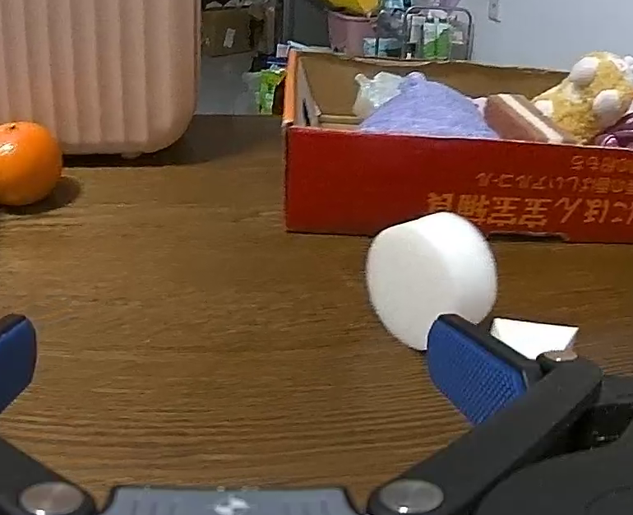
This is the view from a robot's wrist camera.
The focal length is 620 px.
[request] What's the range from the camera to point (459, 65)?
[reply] 55 centimetres
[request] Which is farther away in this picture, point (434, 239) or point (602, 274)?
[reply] point (602, 274)
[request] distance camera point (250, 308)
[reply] 32 centimetres
